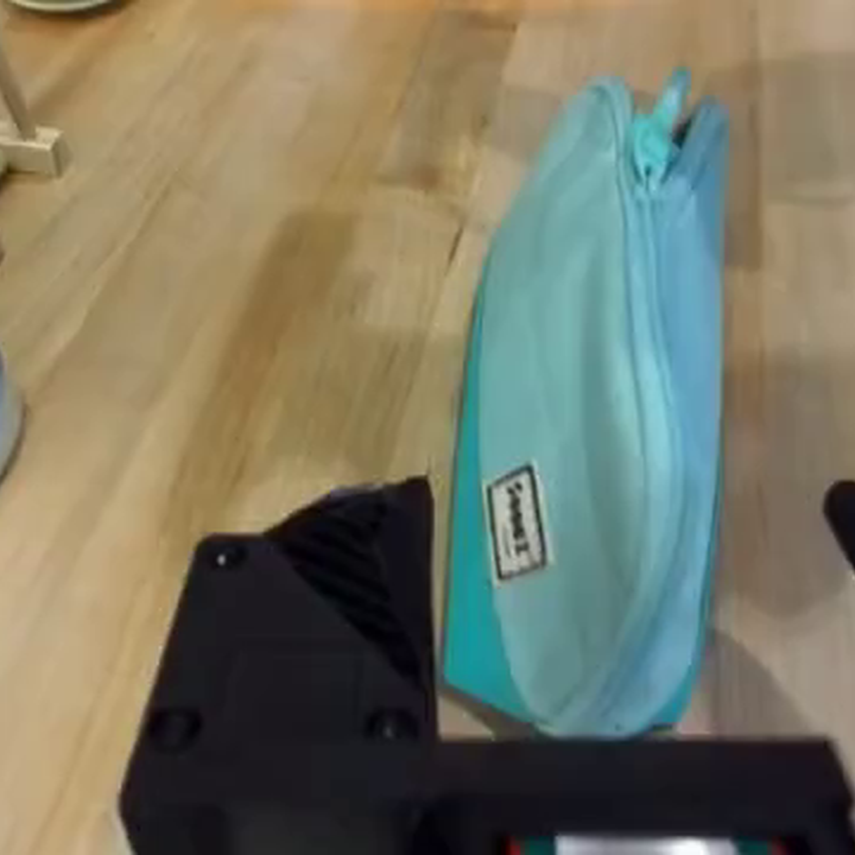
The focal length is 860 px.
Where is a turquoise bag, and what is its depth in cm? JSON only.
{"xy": [594, 364], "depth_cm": 23.9}
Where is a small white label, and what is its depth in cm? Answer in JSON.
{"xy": [516, 499], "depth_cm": 25.4}
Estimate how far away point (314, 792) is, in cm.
11.0
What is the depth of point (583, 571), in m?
0.227
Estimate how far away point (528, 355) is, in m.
0.269
